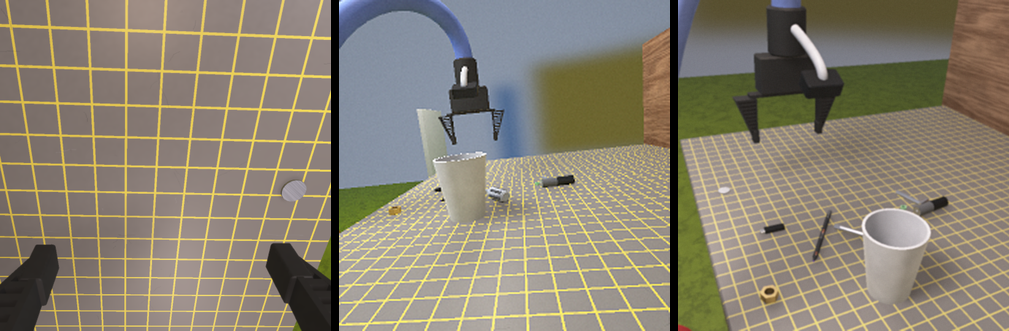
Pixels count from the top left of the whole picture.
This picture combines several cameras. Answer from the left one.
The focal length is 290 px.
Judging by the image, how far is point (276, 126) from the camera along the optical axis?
22.1 centimetres

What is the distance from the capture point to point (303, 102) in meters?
0.215

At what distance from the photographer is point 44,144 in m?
0.212

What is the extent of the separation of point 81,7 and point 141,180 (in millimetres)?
128

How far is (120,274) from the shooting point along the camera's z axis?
0.908 feet

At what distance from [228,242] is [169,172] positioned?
93mm

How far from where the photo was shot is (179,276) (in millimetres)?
284

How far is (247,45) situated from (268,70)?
0.075 feet

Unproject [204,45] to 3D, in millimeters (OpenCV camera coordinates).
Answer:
(26, -78, 192)

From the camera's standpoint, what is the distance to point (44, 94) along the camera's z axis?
0.644 feet

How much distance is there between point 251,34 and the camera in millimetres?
191

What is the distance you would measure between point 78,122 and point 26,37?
0.063 metres

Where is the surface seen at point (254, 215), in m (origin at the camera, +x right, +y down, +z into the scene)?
(0.077, 0.044, 0.257)

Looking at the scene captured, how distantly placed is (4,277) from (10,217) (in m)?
0.074

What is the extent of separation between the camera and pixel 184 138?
220 millimetres

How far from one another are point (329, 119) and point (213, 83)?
0.092 m

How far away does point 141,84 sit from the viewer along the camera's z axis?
19.9 centimetres

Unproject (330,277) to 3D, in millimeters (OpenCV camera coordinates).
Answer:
(872, 592, 1596)
